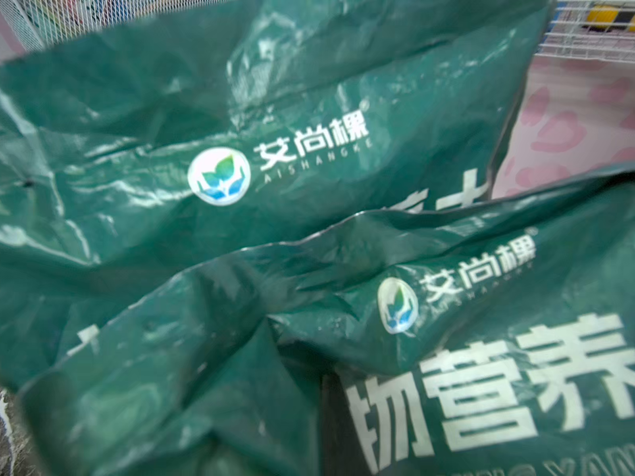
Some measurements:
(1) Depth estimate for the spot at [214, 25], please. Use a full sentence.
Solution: From the viewpoint of this photo, the spot at [214, 25] is 80 millimetres away.
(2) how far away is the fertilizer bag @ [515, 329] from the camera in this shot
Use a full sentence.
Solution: The fertilizer bag @ [515, 329] lies at roughly 95 millimetres from the camera.
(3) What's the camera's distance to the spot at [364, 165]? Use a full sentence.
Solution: In camera coordinates, the spot at [364, 165] has a depth of 91 millimetres.
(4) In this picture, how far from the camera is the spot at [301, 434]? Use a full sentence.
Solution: The image puts the spot at [301, 434] at a depth of 68 millimetres.
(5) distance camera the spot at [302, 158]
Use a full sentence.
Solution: The z-distance from the camera to the spot at [302, 158] is 89 millimetres.
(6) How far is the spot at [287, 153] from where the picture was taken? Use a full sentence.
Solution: The z-distance from the camera to the spot at [287, 153] is 88 millimetres.
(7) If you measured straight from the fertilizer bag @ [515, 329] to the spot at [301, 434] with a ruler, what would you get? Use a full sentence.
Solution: distance from the fertilizer bag @ [515, 329] to the spot at [301, 434] is roughly 81 millimetres
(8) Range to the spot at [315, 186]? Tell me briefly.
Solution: The depth of the spot at [315, 186] is 90 millimetres.
